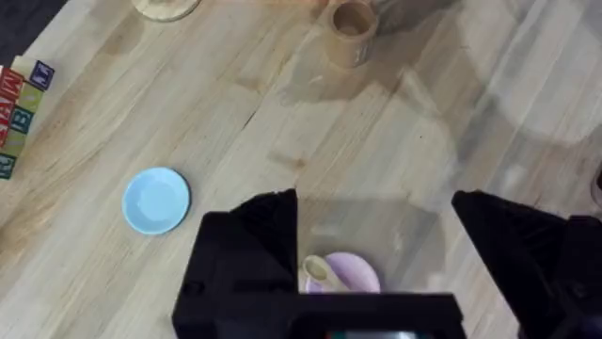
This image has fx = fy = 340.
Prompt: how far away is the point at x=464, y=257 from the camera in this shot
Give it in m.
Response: about 0.380 meters

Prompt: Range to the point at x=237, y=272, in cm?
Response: about 11.0 centimeters

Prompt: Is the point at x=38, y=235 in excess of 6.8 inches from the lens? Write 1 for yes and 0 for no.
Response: 1

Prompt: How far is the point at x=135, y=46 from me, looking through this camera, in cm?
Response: about 45.2 centimeters

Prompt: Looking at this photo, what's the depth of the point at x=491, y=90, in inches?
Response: about 16.4 inches

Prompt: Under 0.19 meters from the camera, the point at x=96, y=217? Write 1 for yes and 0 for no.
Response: 0

